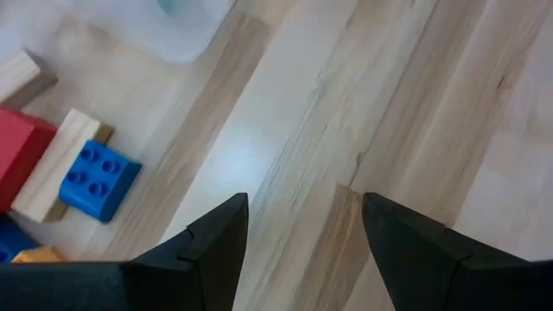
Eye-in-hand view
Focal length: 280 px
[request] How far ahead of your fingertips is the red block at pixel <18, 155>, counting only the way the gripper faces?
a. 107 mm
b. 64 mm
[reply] b. 64 mm
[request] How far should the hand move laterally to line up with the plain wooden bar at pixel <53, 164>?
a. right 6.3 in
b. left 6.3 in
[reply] b. left 6.3 in
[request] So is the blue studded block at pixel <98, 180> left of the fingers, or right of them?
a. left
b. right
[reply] a. left
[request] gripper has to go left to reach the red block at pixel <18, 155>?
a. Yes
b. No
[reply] a. Yes
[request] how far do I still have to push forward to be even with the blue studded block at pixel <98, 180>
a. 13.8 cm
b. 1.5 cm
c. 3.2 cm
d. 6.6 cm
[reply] d. 6.6 cm
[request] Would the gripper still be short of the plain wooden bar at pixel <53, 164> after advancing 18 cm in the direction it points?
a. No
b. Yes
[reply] a. No
